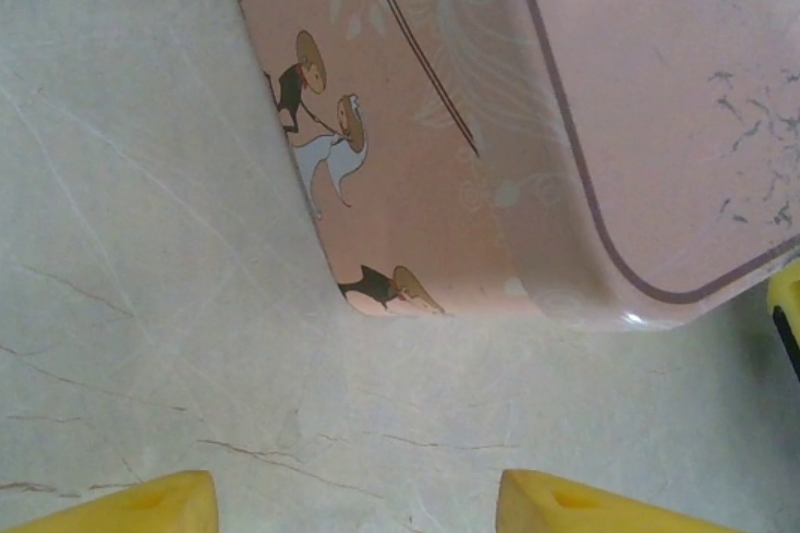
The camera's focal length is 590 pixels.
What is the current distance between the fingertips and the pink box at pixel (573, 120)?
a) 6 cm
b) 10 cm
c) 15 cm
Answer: a
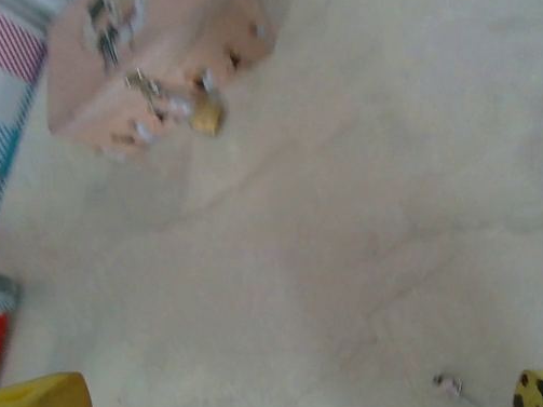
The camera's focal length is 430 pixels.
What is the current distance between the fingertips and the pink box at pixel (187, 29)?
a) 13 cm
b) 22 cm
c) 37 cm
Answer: c
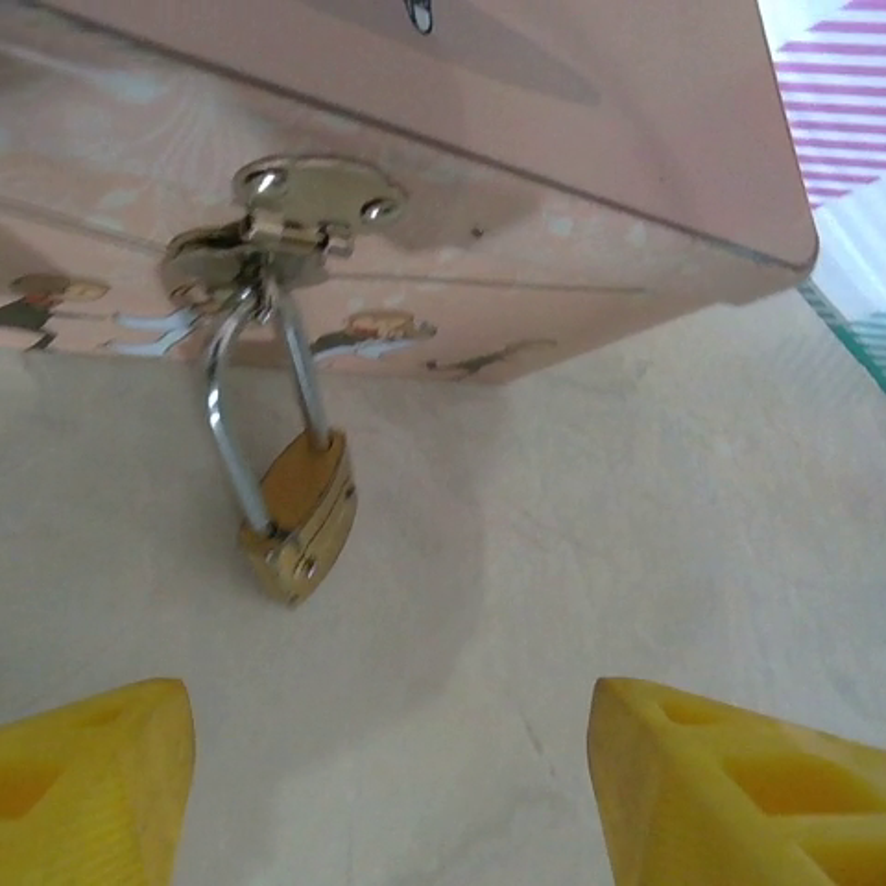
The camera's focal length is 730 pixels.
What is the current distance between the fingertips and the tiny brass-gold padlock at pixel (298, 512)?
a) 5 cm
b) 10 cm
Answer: a
